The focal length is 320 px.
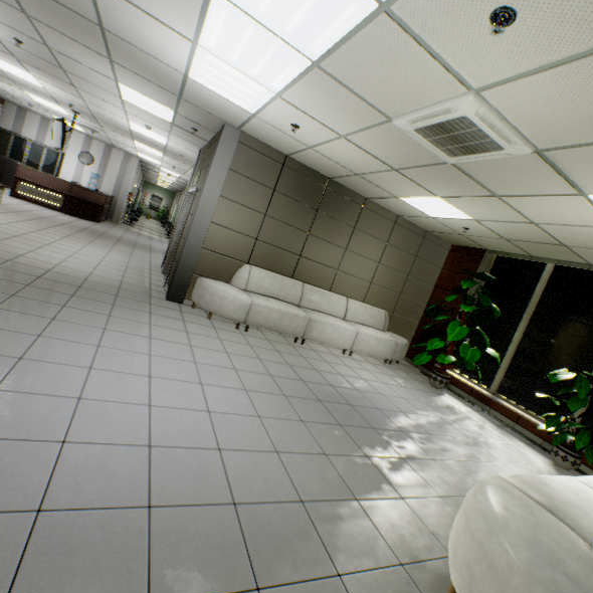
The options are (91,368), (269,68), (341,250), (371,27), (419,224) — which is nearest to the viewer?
(371,27)

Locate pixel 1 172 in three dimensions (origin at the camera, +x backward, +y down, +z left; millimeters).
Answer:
(-13026, -5049, 11973)

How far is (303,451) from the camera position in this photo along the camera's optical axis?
9.29 feet

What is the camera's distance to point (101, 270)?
6.16m

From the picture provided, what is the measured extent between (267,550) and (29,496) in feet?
4.10

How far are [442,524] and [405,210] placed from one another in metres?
5.67

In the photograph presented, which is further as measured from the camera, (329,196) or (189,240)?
(329,196)

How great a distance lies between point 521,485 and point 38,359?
153 inches

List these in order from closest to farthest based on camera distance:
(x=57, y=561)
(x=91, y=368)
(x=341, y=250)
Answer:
(x=57, y=561) < (x=91, y=368) < (x=341, y=250)

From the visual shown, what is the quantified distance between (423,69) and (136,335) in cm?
396

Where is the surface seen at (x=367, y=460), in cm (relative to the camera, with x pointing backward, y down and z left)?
(-308, 156, -67)

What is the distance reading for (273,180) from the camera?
609 centimetres

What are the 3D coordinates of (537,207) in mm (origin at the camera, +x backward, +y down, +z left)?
(-4221, -1178, -3178)

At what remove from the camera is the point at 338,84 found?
10.3ft

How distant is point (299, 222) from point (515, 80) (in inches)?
177

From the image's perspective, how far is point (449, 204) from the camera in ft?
17.7

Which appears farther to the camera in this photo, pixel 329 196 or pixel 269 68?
pixel 329 196

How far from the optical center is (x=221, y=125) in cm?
573

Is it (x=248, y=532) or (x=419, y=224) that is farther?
(x=419, y=224)

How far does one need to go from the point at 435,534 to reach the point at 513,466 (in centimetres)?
261

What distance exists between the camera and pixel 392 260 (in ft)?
25.3

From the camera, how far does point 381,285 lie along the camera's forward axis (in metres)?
7.79

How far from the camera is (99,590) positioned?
4.41 ft
